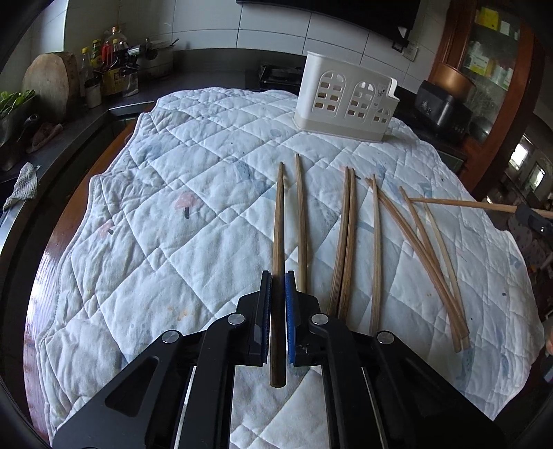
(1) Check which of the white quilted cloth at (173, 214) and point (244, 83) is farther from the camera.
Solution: Point (244, 83).
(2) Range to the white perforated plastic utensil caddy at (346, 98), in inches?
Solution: Estimated at 12.0 inches.
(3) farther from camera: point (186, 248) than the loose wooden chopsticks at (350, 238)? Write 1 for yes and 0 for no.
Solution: 0
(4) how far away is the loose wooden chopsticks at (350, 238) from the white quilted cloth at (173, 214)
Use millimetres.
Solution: Roughly 170 millimetres.
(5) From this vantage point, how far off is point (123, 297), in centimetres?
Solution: Looks like 12.5 centimetres.
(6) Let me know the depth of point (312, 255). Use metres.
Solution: 0.181 metres or so.
